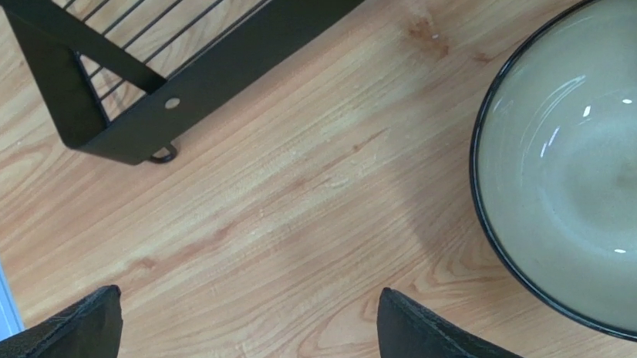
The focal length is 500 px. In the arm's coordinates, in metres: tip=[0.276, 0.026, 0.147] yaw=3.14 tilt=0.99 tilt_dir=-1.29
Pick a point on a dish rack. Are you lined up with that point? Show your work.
Dish rack: pixel (149, 34)
Going straight down, the gripper lands at: (348, 290)
Error right in the image ≈ -0.128 m
Error up in the image ≈ 0.165 m
Image right, in the arm's axes = (cos(yaw), sin(yaw)) = (cos(3.14), sin(3.14)) = (-1.000, 0.002)
Image up, in the arm's axes = (-sin(yaw), cos(yaw)) = (-0.002, -1.000)
Move = error right × image right + error up × image up = -0.128 × (-1.000, 0.002) + 0.165 × (-0.002, -1.000) = (0.128, -0.165) m
New position = tip + move = (0.276, 0.026) + (0.128, -0.165) = (0.404, -0.139) m
Length of the move = √(0.128² + (-0.165)²) = 0.209 m
Lined up (within 0.02 m)? 0.209 ≥ 0.02, so no
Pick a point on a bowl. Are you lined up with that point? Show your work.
Bowl: pixel (605, 138)
Going straight down, the gripper lands at: (348, 290)
Error right in the image ≈ 0.119 m
Error up in the image ≈ 0.070 m
Image right, in the arm's axes = (cos(yaw), sin(yaw)) = (cos(3.14), sin(3.14)) = (-1.000, 0.002)
Image up, in the arm's axes = (-sin(yaw), cos(yaw)) = (-0.002, -1.000)
Move = error right × image right + error up × image up = 0.119 × (-1.000, 0.002) + 0.070 × (-0.002, -1.000) = (-0.119, -0.070) m
New position = tip + move = (0.276, 0.026) + (-0.119, -0.070) = (0.157, -0.044) m
Length of the move = √((-0.119)² + (-0.070)²) = 0.138 m
Lined up (within 0.02 m)? 0.138 ≥ 0.02, so no
